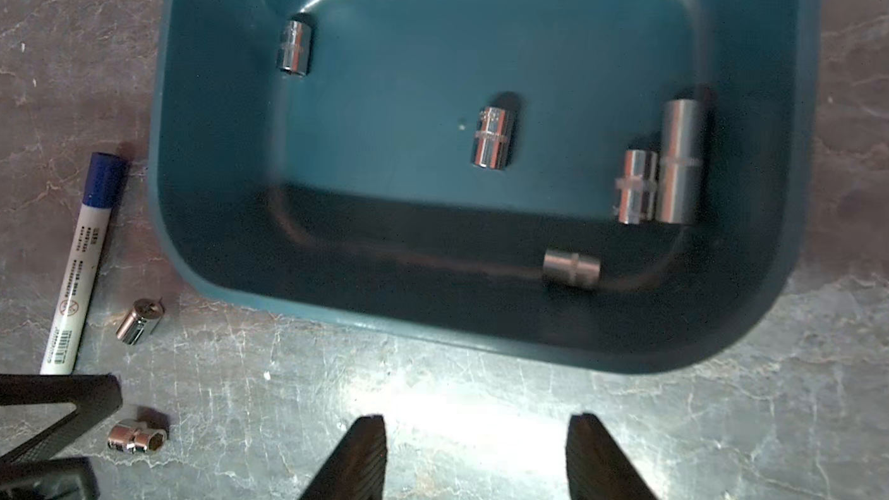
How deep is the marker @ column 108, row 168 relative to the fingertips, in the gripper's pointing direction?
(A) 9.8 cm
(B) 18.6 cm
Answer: (B) 18.6 cm
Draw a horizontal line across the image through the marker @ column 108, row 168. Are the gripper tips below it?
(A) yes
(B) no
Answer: (A) yes
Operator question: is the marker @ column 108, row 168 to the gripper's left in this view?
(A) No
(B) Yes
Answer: (B) Yes
